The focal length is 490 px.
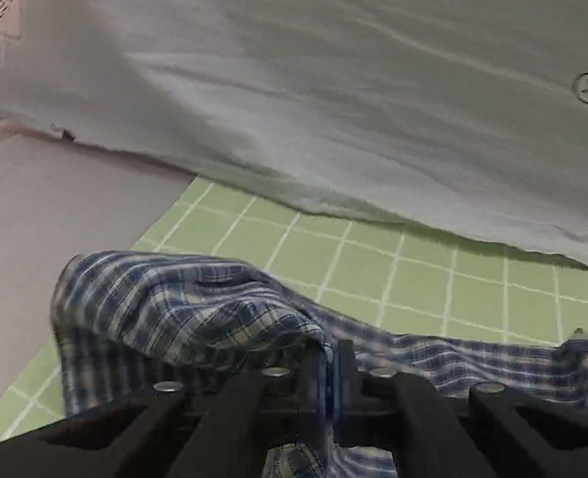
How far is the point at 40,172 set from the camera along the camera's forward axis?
426mm

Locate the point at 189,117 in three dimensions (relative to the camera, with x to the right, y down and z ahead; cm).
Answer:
(-8.8, -10.1, 39.7)

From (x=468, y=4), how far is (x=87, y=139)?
370 mm

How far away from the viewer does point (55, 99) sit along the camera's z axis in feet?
1.485

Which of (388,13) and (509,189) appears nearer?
(388,13)

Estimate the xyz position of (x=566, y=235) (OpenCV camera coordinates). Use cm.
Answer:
(21.9, -0.3, 35.2)

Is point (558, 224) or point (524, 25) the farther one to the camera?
point (558, 224)

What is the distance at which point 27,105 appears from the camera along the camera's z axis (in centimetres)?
47.1

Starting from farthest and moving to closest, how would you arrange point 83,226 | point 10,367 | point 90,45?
1. point 90,45
2. point 83,226
3. point 10,367

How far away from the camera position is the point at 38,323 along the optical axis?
0.921 ft

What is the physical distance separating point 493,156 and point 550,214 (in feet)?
0.232

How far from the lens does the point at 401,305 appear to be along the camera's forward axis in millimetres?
302

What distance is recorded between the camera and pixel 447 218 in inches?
14.22

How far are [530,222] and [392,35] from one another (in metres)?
0.184

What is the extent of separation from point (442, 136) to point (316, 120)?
0.101 m

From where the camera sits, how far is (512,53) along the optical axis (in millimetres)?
314

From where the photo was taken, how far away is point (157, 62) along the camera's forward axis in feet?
1.289

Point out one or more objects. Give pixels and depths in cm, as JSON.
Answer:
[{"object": "light green mat", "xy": [398, 274], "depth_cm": 32.5}, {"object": "pale wrinkled sheet", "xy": [398, 32], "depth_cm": 33.3}]
